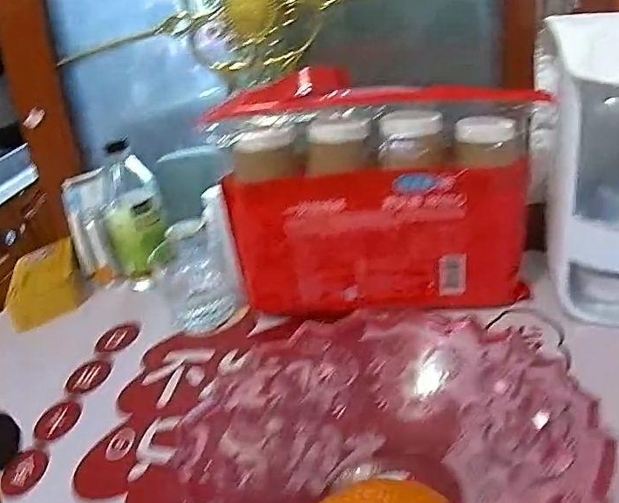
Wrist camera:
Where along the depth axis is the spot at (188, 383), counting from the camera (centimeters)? approx. 49.2cm
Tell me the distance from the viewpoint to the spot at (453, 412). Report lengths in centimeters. approx. 37.5cm
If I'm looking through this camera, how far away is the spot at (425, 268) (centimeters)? approx. 50.8cm
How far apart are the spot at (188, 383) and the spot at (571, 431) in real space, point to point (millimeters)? approx. 346mm
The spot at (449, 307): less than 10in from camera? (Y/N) N
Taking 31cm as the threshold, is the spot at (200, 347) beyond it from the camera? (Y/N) Y
